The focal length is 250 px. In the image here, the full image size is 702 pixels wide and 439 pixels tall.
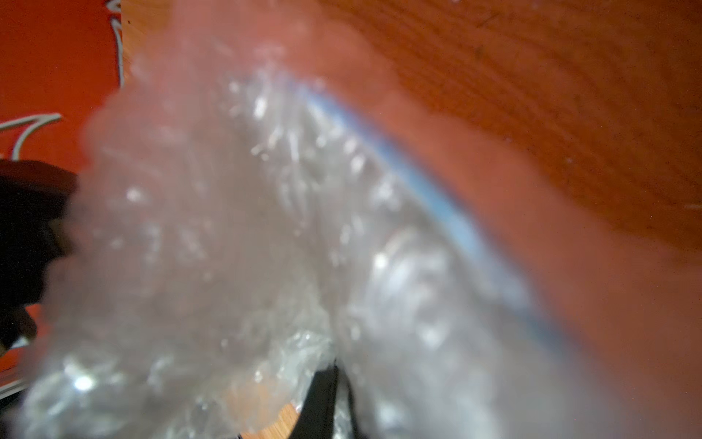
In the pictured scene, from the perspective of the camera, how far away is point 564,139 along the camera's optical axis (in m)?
0.073

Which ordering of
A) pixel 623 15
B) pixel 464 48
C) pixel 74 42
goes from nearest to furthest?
pixel 623 15 → pixel 464 48 → pixel 74 42

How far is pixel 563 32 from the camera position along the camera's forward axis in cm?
7.0

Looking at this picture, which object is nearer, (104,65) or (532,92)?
(532,92)

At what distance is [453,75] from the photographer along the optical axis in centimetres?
8.9

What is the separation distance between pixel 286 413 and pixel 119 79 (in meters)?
0.520

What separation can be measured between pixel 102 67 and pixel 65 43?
0.136ft

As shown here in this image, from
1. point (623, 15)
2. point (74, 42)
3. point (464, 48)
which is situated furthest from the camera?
point (74, 42)

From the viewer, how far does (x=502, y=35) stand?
0.079 meters

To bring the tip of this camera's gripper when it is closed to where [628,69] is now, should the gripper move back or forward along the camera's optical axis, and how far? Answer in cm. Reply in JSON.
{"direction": "back", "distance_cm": 3.2}

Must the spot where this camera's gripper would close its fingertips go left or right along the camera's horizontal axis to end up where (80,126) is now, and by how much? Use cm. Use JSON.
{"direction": "left", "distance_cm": 42.9}

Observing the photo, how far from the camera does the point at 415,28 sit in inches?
3.73

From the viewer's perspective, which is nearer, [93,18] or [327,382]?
[327,382]

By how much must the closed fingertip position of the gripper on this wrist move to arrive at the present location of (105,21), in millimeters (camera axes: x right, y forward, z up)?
(-358, 270, 320)

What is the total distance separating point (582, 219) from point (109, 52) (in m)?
0.587

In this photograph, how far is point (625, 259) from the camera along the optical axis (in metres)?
0.068

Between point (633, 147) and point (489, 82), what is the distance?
0.041 metres

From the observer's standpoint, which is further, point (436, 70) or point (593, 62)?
point (436, 70)

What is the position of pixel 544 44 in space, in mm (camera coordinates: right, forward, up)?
(60, 73, 47)

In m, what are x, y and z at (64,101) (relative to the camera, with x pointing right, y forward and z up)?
(-0.426, 0.373, 0.162)

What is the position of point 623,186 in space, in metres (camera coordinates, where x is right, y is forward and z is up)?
(0.076, 0.067, 0.007)

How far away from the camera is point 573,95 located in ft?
0.231

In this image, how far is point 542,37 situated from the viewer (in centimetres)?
7.3

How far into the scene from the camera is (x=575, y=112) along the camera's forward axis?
7.1 centimetres

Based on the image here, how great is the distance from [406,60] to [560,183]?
0.224 ft

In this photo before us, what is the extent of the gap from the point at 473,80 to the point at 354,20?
6.1 centimetres

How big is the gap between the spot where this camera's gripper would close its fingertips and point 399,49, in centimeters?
11.6
